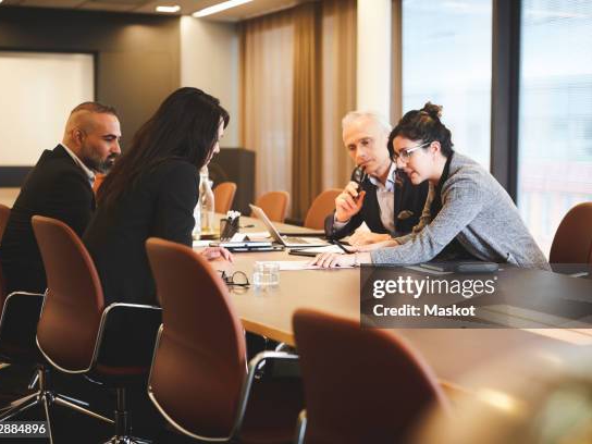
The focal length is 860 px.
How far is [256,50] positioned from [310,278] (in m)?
8.70

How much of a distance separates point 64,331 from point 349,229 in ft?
5.63

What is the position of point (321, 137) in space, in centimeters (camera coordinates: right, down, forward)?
(30, -98, 1000)

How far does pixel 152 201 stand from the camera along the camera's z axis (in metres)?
2.99

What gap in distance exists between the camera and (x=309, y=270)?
128 inches

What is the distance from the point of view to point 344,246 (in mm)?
3858

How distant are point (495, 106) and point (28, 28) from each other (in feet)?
21.5

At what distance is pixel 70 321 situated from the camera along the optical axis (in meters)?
3.06

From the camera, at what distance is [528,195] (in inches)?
276

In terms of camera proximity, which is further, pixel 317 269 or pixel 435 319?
pixel 317 269

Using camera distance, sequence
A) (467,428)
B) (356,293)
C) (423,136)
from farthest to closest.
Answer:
(423,136) → (356,293) → (467,428)

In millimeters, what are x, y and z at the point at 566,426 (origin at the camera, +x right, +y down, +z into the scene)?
(344, 259, 1087)

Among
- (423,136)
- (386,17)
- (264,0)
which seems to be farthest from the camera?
(264,0)

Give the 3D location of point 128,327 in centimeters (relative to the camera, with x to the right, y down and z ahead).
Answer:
(-58, 36, 298)

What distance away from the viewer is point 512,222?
320cm

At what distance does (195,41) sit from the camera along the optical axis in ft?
38.0

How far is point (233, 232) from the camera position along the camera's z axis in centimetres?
423

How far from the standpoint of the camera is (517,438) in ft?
4.32

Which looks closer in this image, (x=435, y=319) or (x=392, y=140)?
(x=435, y=319)

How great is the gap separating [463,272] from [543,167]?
4265 mm

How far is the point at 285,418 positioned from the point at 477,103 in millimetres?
5655

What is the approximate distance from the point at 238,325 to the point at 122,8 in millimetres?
9333
